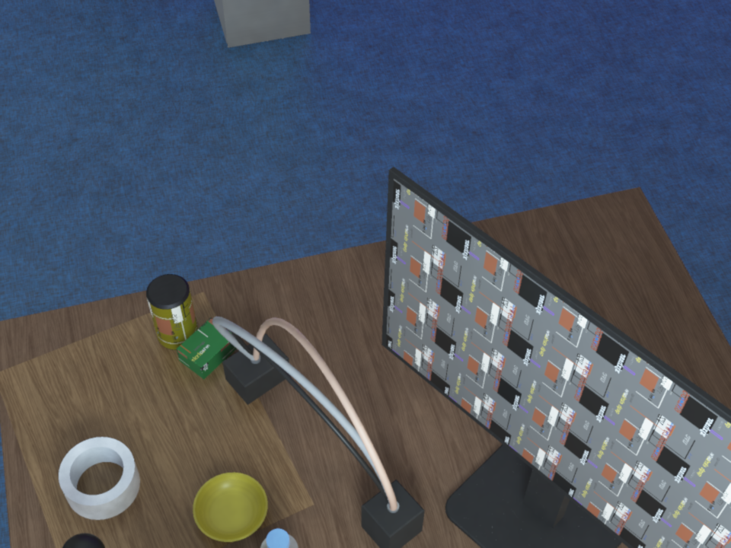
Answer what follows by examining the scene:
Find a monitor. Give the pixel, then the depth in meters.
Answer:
(550, 396), 1.287 meters

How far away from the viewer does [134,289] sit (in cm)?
278.5

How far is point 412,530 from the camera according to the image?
58.66 inches

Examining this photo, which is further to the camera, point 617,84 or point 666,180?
point 617,84

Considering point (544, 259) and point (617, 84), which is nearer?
point (544, 259)

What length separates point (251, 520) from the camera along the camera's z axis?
152.8 centimetres

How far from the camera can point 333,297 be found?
1770 millimetres

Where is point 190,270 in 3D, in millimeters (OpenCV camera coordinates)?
(-462, -9, 2824)

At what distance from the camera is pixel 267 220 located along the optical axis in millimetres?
2929

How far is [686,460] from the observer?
1156mm

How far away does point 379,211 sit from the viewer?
2.95 metres

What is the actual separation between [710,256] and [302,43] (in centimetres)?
140.2

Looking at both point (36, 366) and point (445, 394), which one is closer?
point (445, 394)

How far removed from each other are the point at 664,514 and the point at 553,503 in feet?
0.78

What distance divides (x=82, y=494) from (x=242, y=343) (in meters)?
0.31

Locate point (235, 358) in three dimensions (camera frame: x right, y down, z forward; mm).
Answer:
(-198, 130, 1631)

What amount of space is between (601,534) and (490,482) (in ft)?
0.56

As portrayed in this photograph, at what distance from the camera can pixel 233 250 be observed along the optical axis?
9.398ft

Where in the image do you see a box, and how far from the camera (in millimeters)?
(205, 350), 1662 millimeters
